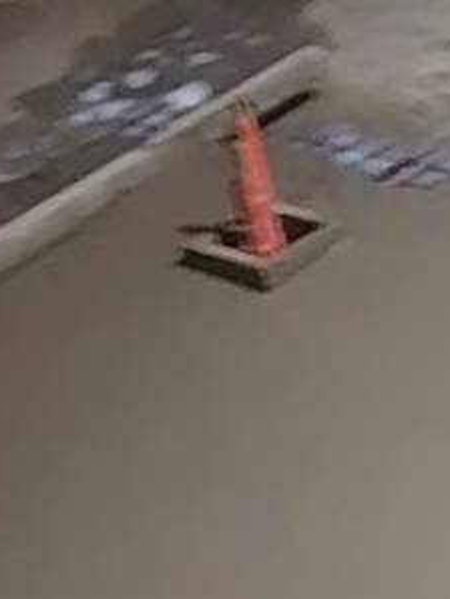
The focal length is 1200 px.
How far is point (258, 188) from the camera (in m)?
1.349
